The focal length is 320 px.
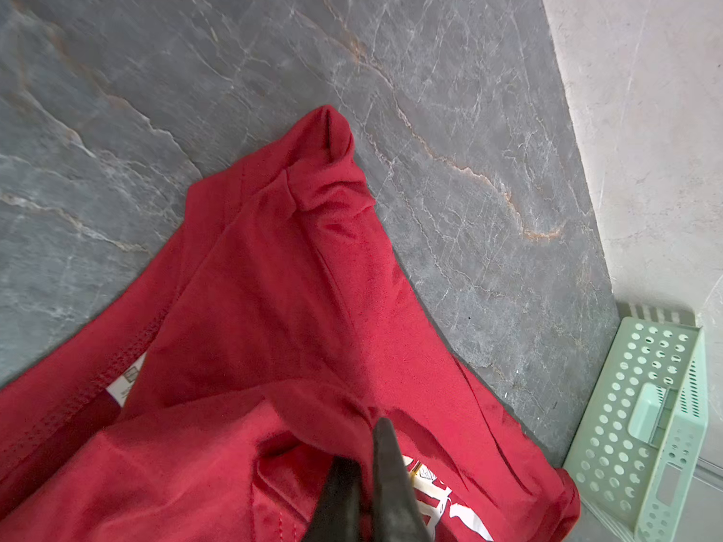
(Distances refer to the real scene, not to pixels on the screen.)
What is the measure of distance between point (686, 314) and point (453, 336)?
40.0 centimetres

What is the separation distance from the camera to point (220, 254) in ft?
0.44

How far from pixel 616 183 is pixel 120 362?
0.45 m

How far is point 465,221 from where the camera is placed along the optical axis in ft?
0.76

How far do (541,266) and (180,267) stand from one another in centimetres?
30.2

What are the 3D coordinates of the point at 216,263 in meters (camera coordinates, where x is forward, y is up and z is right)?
(0.135, 0.003, -0.060)

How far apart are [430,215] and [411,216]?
0.058ft

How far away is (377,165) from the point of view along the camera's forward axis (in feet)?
0.60

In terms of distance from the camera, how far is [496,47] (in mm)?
220

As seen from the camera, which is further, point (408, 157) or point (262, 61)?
point (408, 157)

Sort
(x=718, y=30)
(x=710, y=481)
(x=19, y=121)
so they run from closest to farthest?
(x=19, y=121)
(x=718, y=30)
(x=710, y=481)

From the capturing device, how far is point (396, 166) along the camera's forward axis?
0.19 m

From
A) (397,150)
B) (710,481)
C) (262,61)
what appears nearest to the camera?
(262,61)

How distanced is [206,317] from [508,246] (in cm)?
23.5

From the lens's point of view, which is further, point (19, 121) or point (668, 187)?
point (668, 187)

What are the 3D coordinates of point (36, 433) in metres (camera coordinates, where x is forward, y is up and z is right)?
(0.117, -0.053, -0.114)

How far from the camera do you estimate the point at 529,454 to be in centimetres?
31.6

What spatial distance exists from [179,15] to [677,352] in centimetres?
57.2

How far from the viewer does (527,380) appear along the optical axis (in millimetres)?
327

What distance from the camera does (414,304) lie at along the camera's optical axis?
0.667ft

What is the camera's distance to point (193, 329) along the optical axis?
0.445 ft

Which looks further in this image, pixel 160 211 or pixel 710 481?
pixel 710 481

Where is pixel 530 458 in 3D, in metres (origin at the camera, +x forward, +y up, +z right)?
(0.319, -0.172, 0.167)
